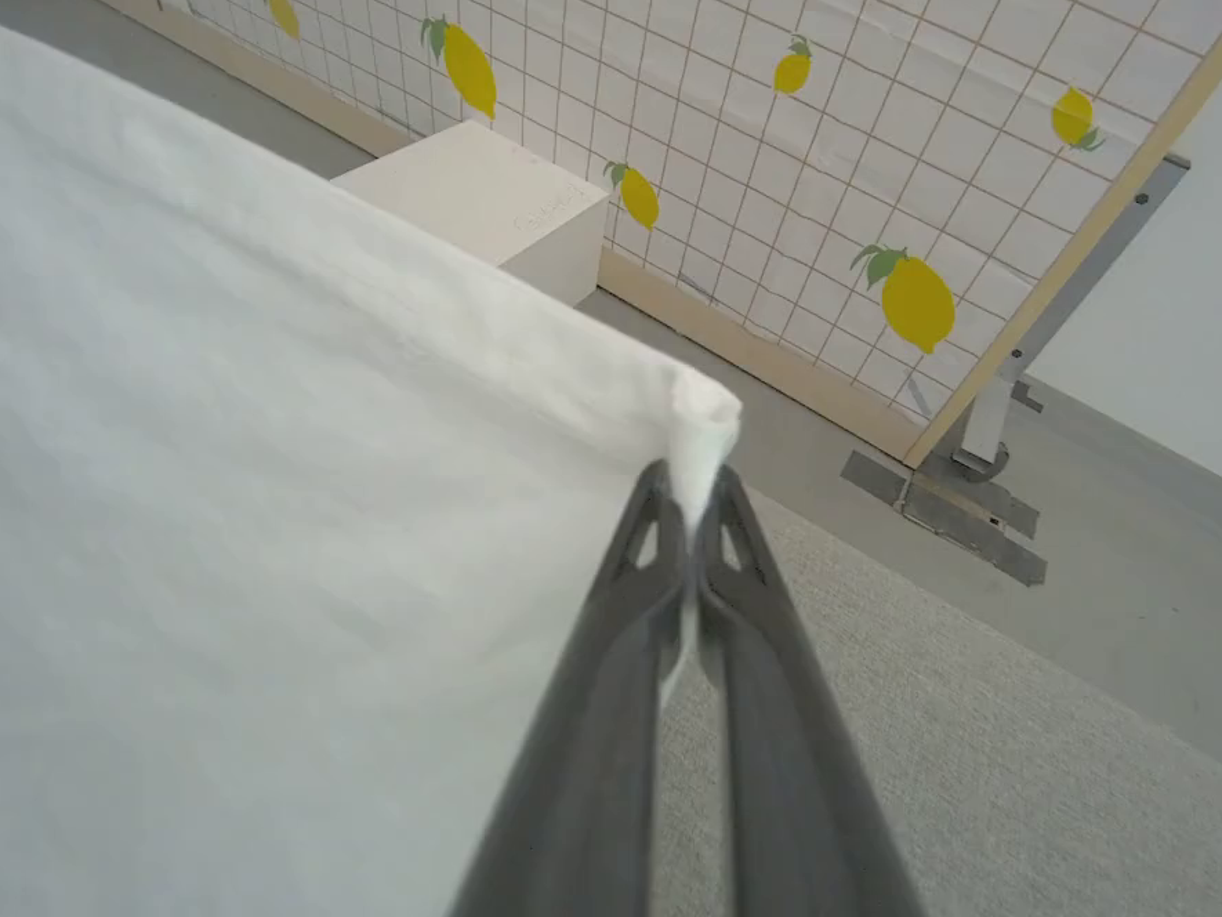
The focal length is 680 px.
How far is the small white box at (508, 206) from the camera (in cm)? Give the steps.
True size ≈ 26.5 cm
Opposite edges: (399, 150), (599, 253)
Size in the image = √((599 - 399)² + (253 - 150)²) = 225 px
Depth = focal length · true size / size in the image = 680 · 26.5 / 225 = 80.1 cm
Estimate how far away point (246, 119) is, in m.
1.04
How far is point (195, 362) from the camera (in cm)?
17.8
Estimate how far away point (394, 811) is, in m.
0.16
